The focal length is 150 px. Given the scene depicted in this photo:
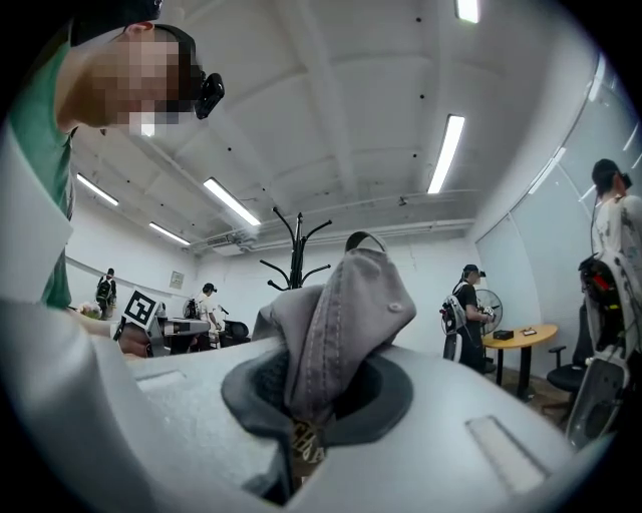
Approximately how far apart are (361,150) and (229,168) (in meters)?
2.55

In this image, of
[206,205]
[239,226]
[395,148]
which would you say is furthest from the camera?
[239,226]

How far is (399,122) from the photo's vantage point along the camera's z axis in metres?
1.79

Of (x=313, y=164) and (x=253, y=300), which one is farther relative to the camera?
(x=253, y=300)

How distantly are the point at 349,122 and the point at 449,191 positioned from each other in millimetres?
2240

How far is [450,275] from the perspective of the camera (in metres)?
2.51

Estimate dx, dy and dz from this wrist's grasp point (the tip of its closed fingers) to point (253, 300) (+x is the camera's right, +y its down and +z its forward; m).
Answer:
(-1.789, 1.139, 3.578)

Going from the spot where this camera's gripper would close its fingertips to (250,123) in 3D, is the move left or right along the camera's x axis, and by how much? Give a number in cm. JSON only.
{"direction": "left", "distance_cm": 111.7}

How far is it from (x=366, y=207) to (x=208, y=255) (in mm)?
5685

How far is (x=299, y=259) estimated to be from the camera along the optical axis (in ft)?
2.27

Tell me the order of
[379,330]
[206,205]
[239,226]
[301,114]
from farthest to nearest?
[239,226], [206,205], [301,114], [379,330]

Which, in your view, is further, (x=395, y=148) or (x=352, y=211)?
(x=352, y=211)

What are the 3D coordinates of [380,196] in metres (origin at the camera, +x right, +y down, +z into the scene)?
(1.420, -1.400, 3.387)

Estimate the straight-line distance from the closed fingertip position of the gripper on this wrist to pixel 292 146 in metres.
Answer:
2.99

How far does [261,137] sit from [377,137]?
6.436 ft

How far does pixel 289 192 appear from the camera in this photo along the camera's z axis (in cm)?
327.8

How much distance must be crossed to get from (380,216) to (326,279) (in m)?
1.86

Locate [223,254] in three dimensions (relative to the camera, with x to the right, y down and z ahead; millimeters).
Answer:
(-3172, 8, 4372)

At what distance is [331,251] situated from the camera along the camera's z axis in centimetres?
355.6

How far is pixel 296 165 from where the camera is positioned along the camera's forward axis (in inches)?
105.08

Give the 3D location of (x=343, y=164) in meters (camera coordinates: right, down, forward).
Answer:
(0.422, -1.746, 2.665)

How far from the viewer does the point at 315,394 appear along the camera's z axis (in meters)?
0.07

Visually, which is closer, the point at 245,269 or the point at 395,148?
the point at 395,148

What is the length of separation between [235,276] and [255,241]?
1.36 metres

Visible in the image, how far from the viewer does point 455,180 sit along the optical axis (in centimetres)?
223.1

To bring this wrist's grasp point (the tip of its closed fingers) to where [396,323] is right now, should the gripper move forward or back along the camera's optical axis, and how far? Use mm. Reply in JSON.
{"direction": "back", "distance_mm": 21}

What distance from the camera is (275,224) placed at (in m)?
3.69
